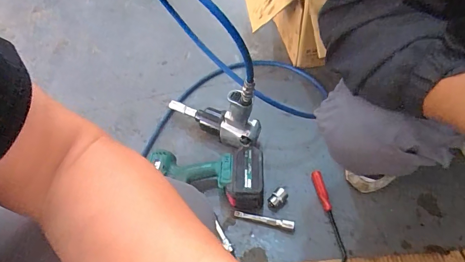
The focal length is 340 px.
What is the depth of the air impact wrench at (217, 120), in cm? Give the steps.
Edges: (168, 106), (252, 106)
True span parallel to the image plane ≈ 19.9 cm
Span in pixels = 252 − 168 = 84 px
Distance from the camera = focal length × true span / span in pixels = 340 × 19.9 / 84 = 80.5 cm
